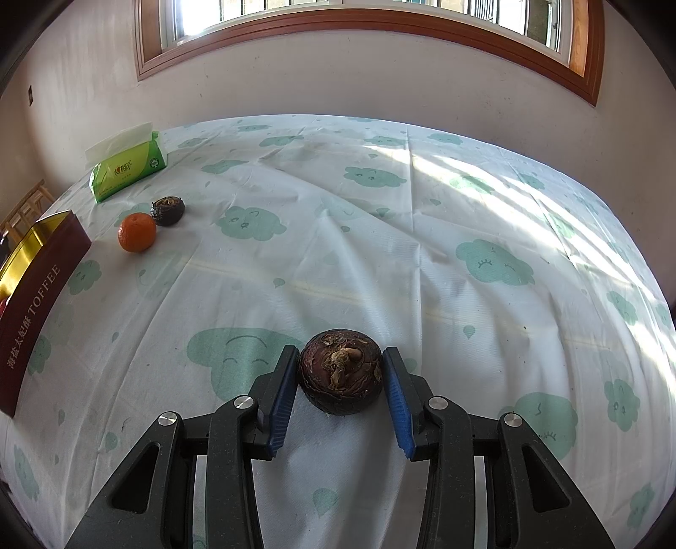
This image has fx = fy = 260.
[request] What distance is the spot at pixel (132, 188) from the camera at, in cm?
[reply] 27.2 centimeters
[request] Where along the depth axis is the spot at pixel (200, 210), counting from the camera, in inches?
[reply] 8.5 inches
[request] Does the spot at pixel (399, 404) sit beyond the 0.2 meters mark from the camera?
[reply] no
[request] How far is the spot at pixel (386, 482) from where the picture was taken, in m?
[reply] 0.088 meters
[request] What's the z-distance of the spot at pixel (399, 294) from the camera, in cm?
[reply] 15.3 centimeters
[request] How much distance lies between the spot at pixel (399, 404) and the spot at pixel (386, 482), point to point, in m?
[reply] 0.044 meters
